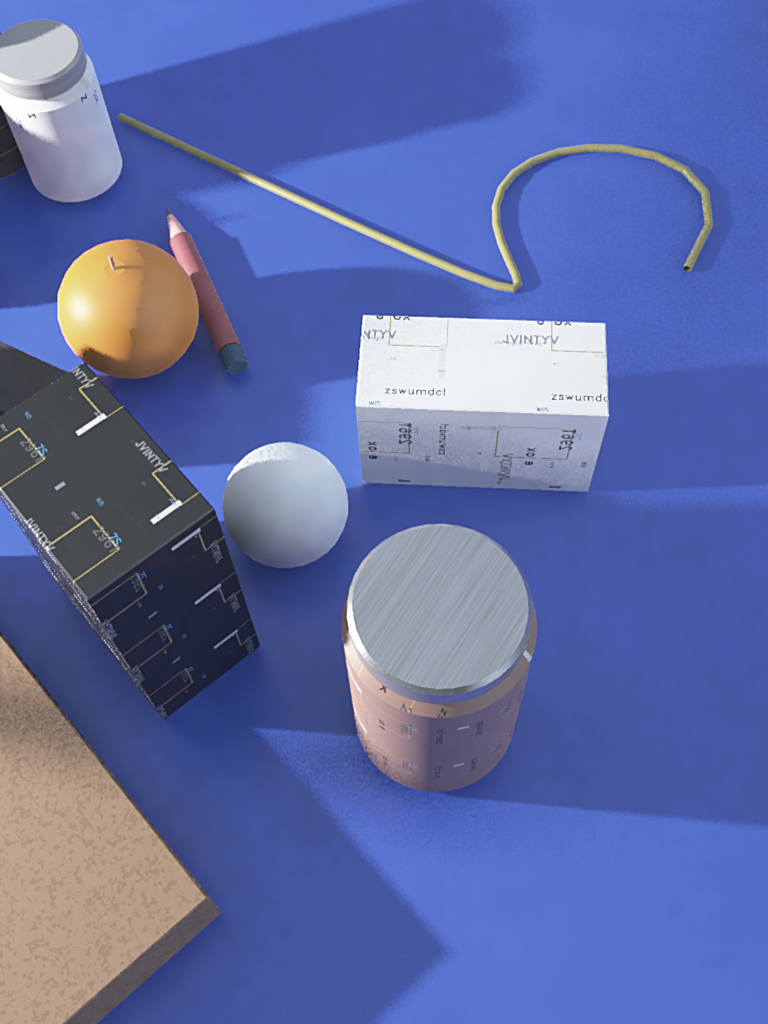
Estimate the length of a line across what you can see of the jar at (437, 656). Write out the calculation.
True span ~ 7.8 cm
Opposite edges: (342, 633), (526, 679)
Span in the image = sqrt((526 - 342)**2 + (679 - 633)**2) = 190 px
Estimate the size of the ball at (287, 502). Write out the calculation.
True span ~ 6.5 cm
Opposite edges: (241, 549), (329, 461)
Span in the image = sqrt((329 - 241)**2 + (549 - 461)**2) = 124 px
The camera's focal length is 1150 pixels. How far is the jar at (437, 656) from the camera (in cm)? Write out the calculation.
Depth = focal length * true span / span in the image = 1150 * 7.8 / 190 = 47.2 cm
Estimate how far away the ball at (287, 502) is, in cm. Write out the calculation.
Depth = focal length * true span / span in the image = 1150 * 6.5 / 124 = 60.3 cm
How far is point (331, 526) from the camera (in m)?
0.592
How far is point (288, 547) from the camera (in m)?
0.585
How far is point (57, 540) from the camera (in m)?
0.465
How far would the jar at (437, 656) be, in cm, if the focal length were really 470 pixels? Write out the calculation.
Depth = focal length * true span / span in the image = 470 * 7.8 / 190 = 19.3 cm
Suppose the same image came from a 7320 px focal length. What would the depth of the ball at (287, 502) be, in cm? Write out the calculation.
Depth = focal length * true span / span in the image = 7320 * 6.5 / 124 = 383.7 cm
